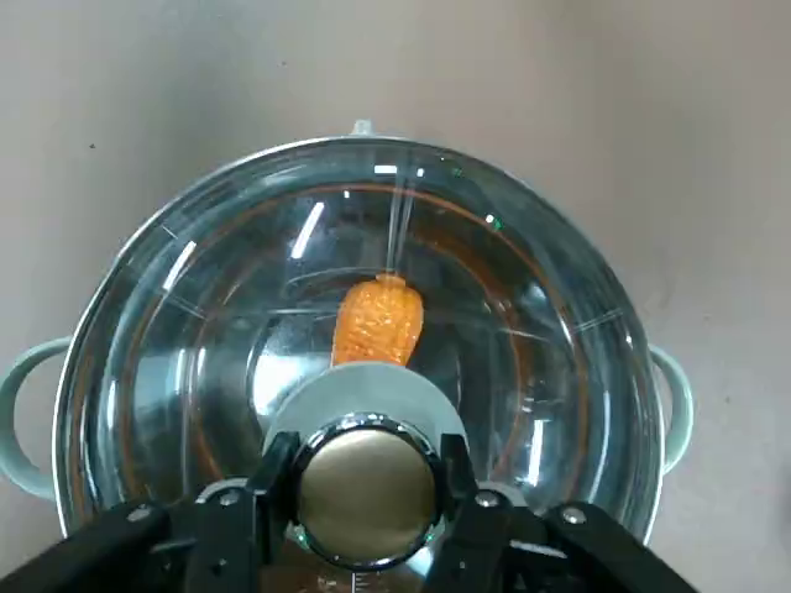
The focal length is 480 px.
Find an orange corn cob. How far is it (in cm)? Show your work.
Location: (377, 324)
Edge pixels: (336, 319), (423, 319)
Apparent size = 423 − 336 = 87 px
Real size ≈ 4.6 cm
Distance = focal length × real size ÷ apparent size = 480 × 4.6 ÷ 87 = 25.4 cm
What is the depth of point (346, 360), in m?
0.248
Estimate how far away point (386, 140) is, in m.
0.206
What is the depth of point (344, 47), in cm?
33.0
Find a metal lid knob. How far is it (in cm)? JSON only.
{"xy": [367, 493], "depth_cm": 13.3}
